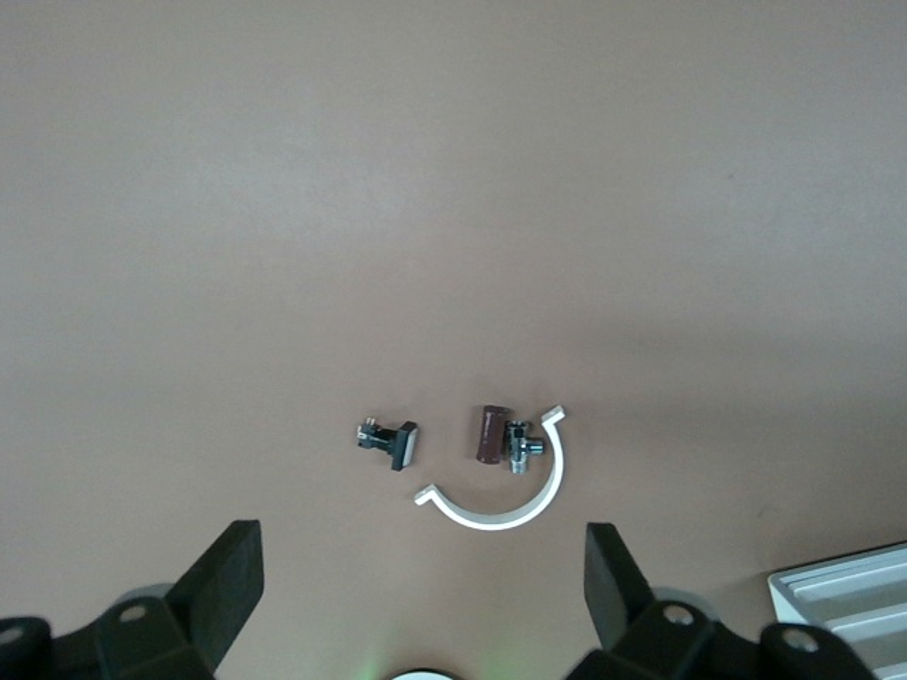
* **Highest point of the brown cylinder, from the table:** 0.9 in
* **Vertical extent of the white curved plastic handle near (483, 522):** 1.0 in
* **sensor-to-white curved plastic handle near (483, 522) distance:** 25.3 in
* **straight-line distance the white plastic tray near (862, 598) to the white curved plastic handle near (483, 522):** 16.9 in
